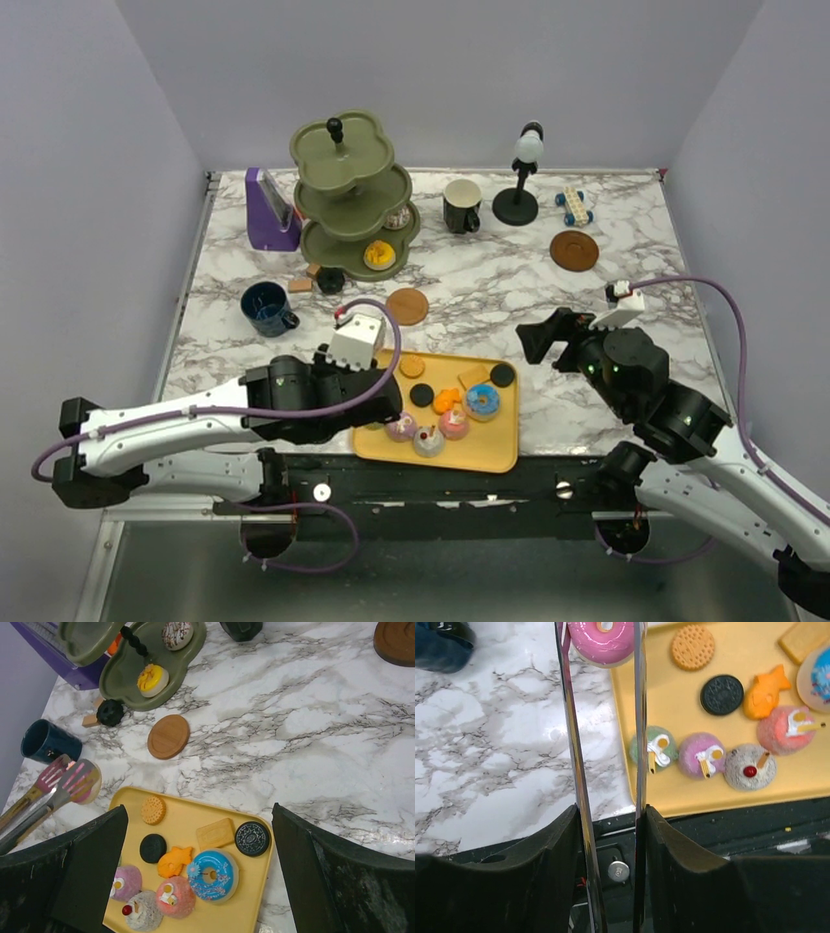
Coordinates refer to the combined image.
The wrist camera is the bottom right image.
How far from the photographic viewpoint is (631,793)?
1.052 ft

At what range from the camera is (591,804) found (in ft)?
1.105

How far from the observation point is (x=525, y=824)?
1.156ft

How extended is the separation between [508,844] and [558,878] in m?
0.317

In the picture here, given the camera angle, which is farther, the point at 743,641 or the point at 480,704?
the point at 480,704

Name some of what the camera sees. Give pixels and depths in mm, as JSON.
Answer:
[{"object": "yellow tray", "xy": [739, 654], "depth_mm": 286}]

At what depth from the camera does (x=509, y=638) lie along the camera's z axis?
0.314 m

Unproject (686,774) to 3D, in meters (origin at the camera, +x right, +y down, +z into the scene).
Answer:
(0.074, -0.008, 0.299)

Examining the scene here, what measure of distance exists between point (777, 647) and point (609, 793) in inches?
10.14

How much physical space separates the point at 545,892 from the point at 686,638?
296 millimetres

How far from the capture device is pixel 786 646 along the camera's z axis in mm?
273

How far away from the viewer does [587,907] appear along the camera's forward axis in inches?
14.14

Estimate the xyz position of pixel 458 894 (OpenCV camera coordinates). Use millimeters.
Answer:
(-26, 18, 39)

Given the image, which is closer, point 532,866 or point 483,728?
point 532,866

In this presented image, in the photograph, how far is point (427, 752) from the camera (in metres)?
0.351

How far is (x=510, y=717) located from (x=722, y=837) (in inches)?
12.49

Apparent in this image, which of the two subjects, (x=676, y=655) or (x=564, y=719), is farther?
(x=564, y=719)

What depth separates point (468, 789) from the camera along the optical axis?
0.353 meters
